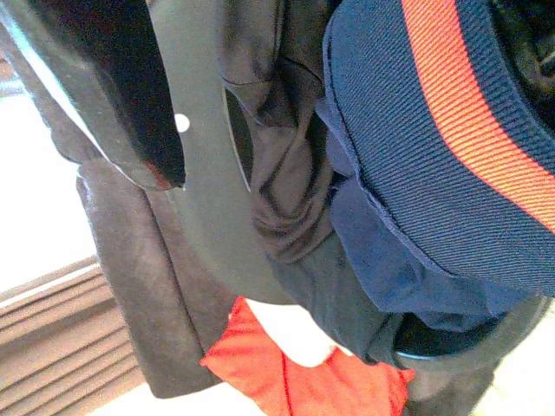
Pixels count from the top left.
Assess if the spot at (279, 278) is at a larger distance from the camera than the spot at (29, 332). No
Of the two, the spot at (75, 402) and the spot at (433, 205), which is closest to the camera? The closer one is the spot at (433, 205).
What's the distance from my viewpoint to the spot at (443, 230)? About 0.108 meters from the camera.
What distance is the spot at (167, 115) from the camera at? 0.081 meters, roughly.
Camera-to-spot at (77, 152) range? 0.937 meters or so.
